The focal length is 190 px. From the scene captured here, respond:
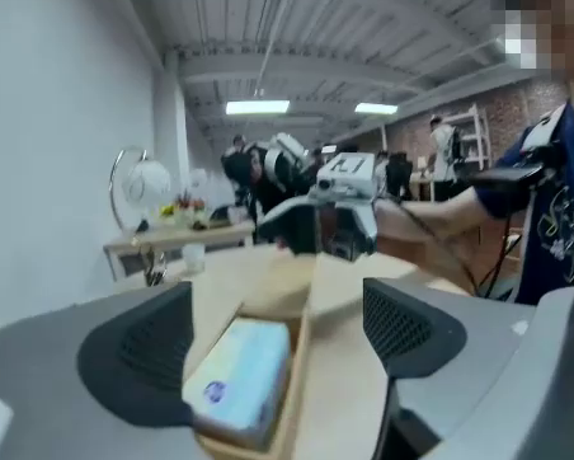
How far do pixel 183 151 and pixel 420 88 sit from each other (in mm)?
4803

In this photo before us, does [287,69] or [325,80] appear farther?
[325,80]

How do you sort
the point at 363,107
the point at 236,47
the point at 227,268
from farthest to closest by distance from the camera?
the point at 363,107, the point at 236,47, the point at 227,268

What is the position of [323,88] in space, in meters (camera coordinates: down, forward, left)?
(-2.897, 3.262, -0.793)

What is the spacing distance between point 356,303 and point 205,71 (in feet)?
10.132

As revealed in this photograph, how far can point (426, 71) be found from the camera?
8.679 feet

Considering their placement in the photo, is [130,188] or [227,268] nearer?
[130,188]

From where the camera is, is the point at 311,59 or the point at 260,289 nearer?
the point at 260,289

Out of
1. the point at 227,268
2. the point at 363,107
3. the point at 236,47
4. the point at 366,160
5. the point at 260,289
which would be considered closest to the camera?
the point at 366,160

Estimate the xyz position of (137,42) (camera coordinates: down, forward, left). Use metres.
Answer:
(-1.860, 1.055, 1.564)

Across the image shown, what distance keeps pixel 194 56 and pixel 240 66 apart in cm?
70.6

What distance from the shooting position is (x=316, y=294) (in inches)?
18.66

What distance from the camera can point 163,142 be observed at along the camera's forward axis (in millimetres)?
1946

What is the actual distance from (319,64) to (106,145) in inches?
122.08

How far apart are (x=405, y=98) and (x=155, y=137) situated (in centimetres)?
536.9

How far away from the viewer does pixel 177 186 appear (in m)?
2.122

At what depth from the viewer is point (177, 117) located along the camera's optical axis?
192.6 cm

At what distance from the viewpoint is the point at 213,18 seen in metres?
1.296

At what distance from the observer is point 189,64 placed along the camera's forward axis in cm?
187.4

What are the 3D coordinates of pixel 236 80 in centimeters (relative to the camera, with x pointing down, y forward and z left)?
(-264.5, 270.8, 89.8)

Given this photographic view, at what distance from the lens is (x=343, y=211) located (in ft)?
0.849

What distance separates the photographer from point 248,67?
6.868ft

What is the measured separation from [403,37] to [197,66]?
3.159 metres
